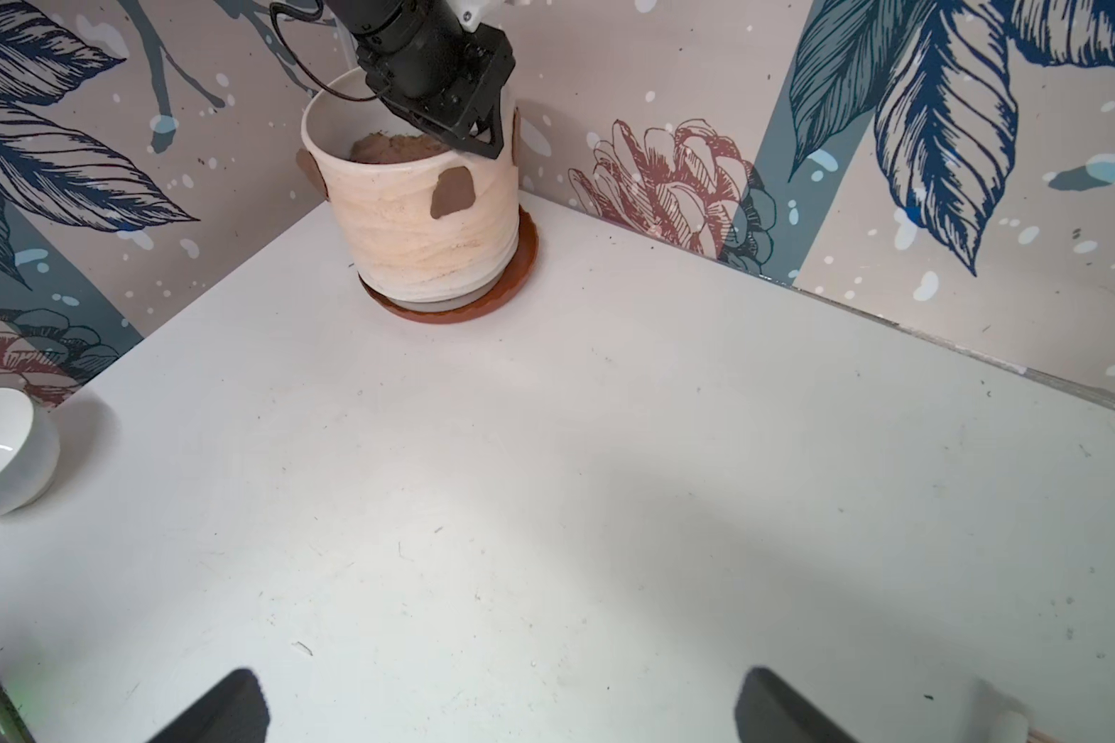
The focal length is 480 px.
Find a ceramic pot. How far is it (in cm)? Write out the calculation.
Location: (427, 217)
Opposite edges: (329, 200), (518, 202)
Size in the image = sqrt((518 - 329)^2 + (202 - 200)^2) = 189 px
True size: about 18.4 cm
Distance from the camera = focal length * true size / size in the image = 480 * 18.4 / 189 = 46.7 cm
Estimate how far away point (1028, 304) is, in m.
0.45
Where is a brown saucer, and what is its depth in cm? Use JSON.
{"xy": [513, 279], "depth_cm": 54.5}
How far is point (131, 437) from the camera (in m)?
0.49
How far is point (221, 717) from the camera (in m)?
0.08
